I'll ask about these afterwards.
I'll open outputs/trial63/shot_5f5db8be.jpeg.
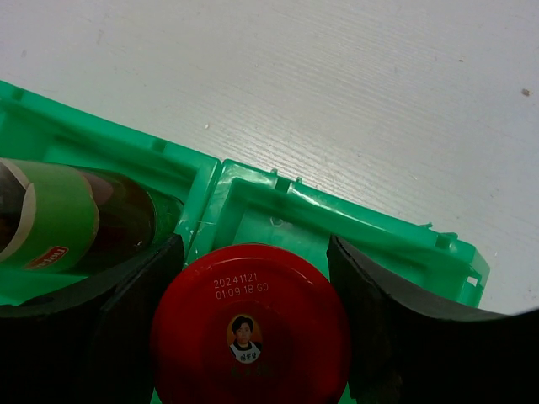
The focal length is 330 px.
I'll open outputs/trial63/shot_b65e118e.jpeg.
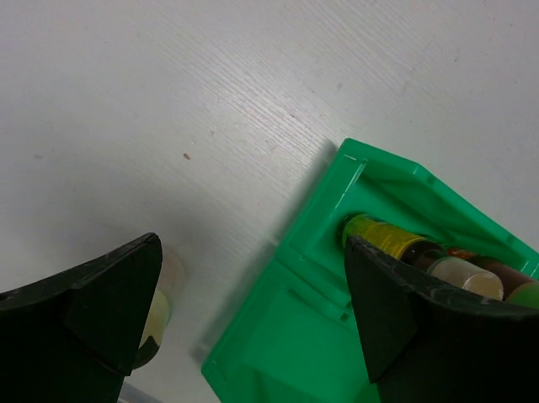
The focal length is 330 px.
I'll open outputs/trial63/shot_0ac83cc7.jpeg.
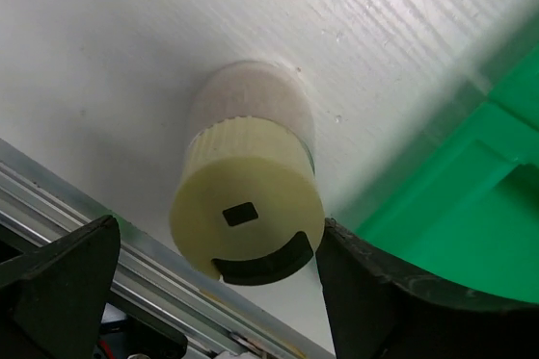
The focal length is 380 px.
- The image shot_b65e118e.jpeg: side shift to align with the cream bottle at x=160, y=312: left 6.3 cm
